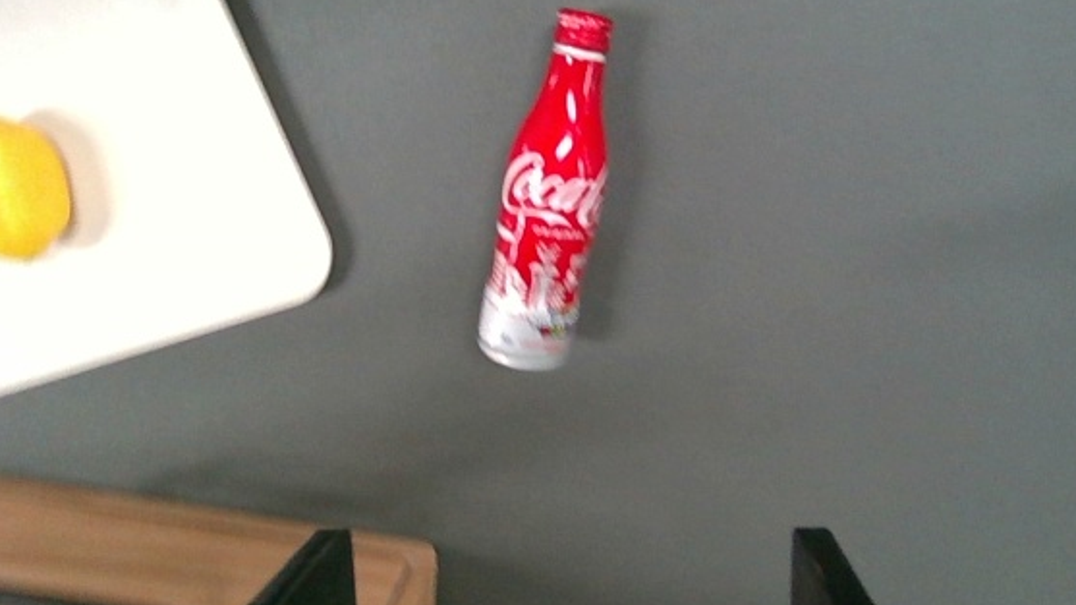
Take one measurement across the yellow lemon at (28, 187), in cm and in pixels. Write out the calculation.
Real size ≈ 7.5 cm
Endpoints: (28, 126), (28, 259)
Size in pixels = 259 - 126 = 133 px
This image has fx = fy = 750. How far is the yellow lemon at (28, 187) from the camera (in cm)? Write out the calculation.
Distance from the camera = focal length · real size / size in pixels = 750 · 7.5 / 133 = 42.3 cm
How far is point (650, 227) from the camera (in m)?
0.427
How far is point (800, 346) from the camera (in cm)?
44.7
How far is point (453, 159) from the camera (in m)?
0.420
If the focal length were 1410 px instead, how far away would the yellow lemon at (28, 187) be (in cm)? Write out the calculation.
Distance from the camera = focal length · real size / size in pixels = 1410 · 7.5 / 133 = 79.5 cm
